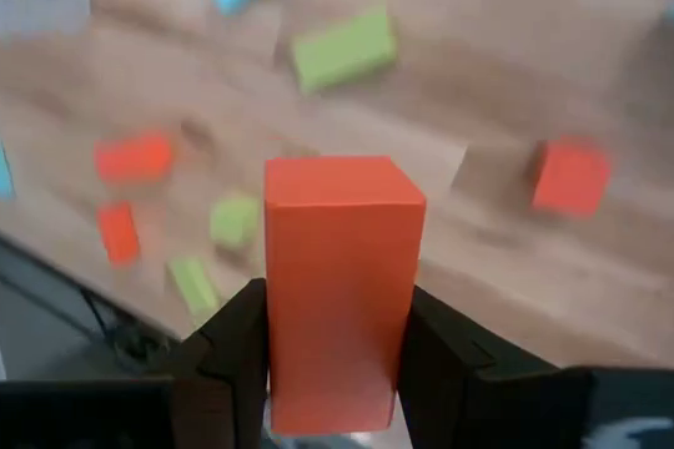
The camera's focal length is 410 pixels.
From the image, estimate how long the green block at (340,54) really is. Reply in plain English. around 6.1cm
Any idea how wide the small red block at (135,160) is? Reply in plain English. Approximately 3.5cm.
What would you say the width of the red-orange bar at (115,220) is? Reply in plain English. Something like 3.2cm.
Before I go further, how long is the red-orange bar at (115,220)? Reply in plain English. About 6.2cm.
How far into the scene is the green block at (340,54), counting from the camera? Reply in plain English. 25.1cm, roughly.
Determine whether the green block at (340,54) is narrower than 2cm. no
